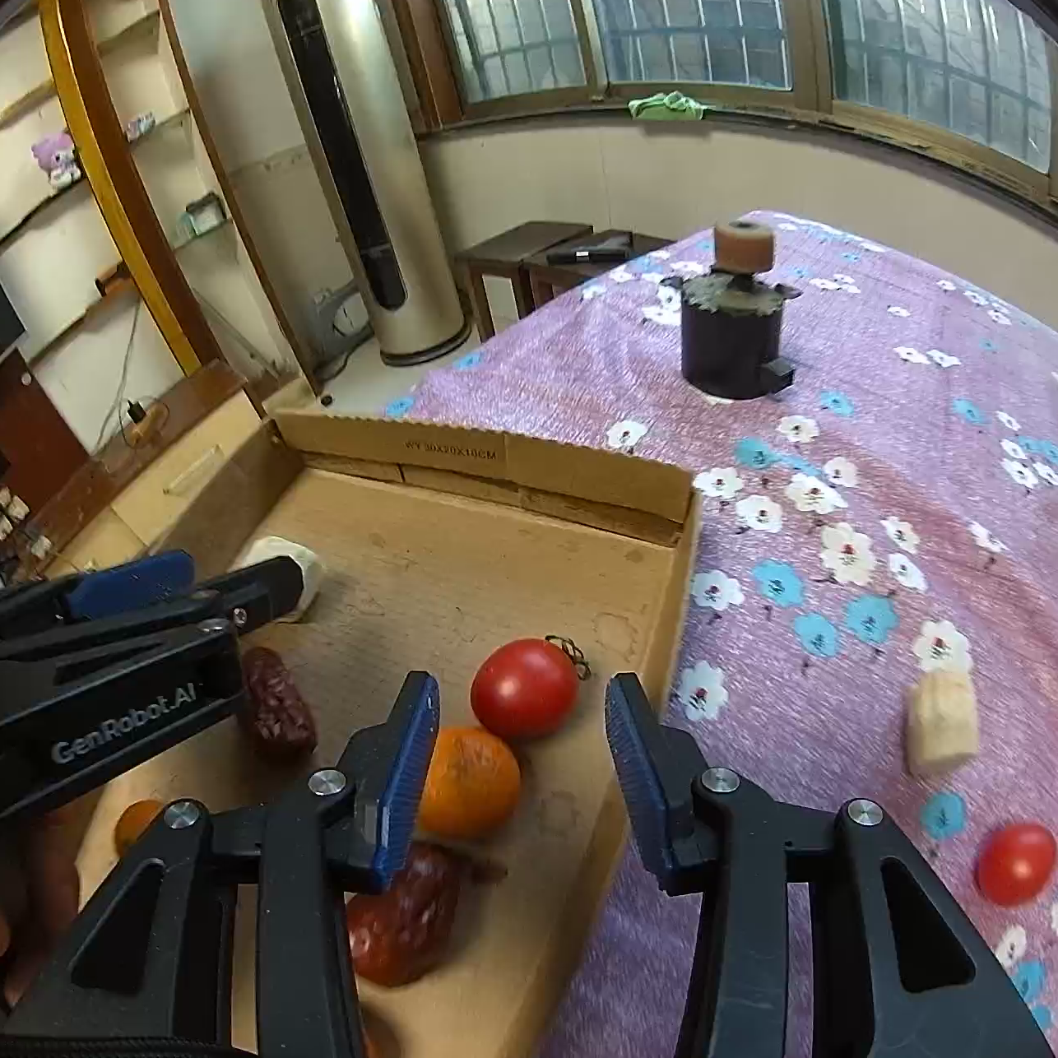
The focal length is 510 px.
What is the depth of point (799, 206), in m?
0.832
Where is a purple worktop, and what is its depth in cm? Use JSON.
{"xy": [874, 448], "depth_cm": 20.5}
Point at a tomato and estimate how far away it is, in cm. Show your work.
Location: (525, 689)
Edge pixels: (484, 663), (574, 708)
Size in the image = √((574 - 484)² + (708 - 663)²) = 101 px
True size ≈ 3.0 cm
Depth = focal length · true size / size in the image = 510 · 3.0 / 101 = 15.1 cm
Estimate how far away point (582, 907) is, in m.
0.110
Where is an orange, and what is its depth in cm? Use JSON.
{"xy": [469, 780], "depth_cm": 12.5}
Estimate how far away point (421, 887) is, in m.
0.111
